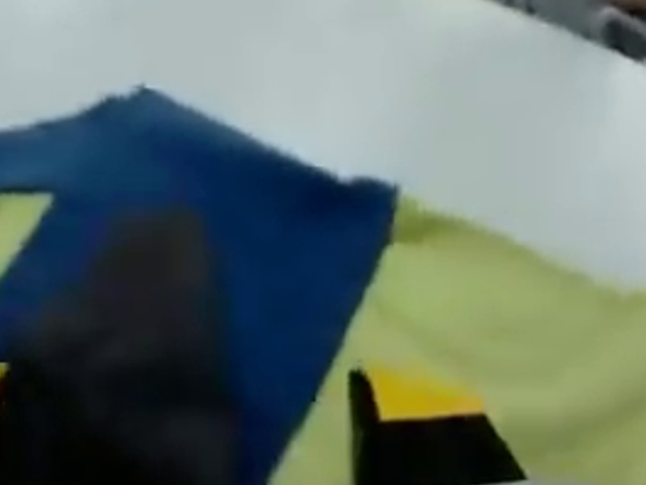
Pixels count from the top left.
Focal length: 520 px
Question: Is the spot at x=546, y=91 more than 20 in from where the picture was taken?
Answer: no

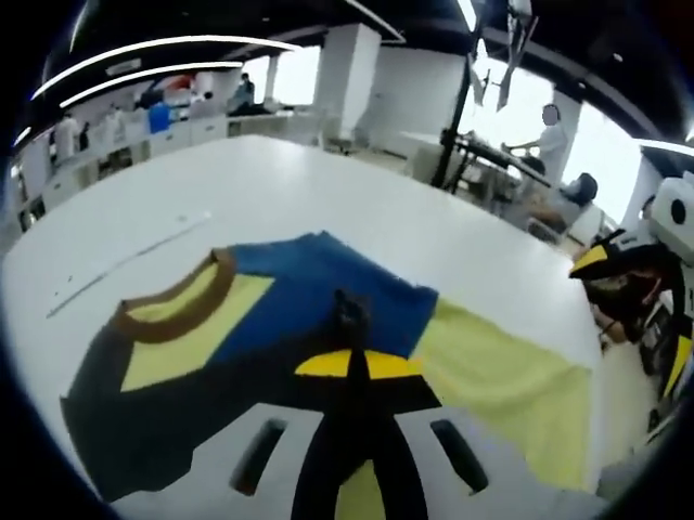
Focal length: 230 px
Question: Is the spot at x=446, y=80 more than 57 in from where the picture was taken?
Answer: yes

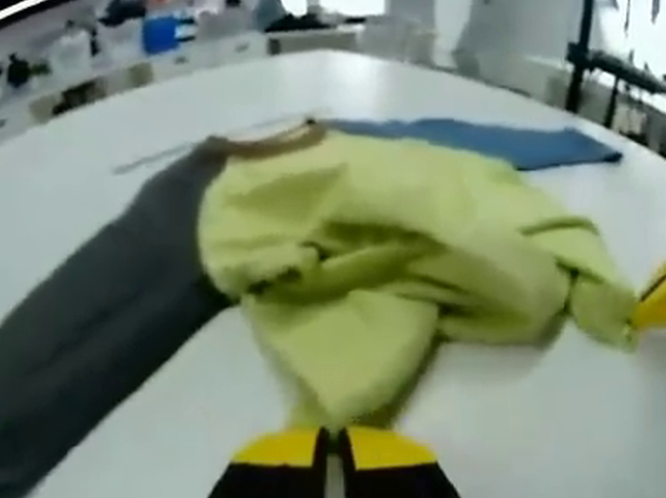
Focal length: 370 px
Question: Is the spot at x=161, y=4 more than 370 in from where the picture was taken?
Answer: no

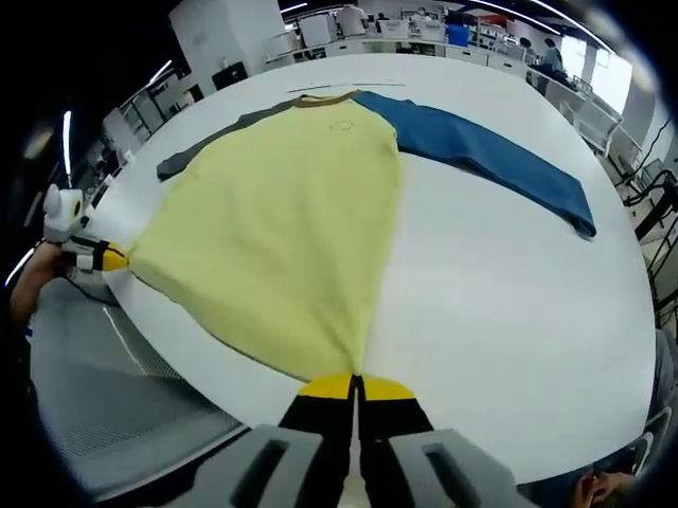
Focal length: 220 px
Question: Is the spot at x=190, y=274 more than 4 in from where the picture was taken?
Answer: yes

